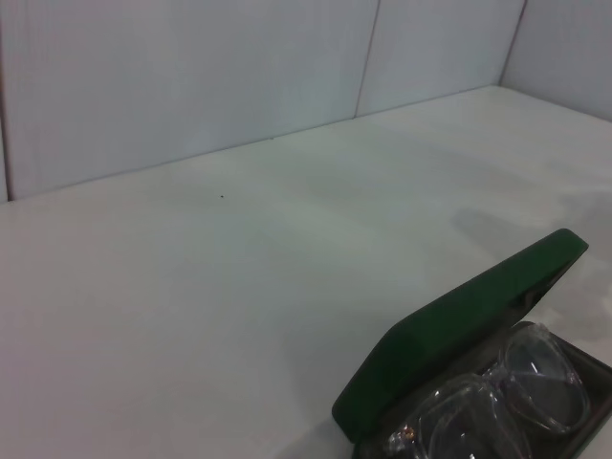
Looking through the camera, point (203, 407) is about 27.2 centimeters away.
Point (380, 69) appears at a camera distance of 66.1 centimeters.
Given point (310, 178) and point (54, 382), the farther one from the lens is point (310, 178).
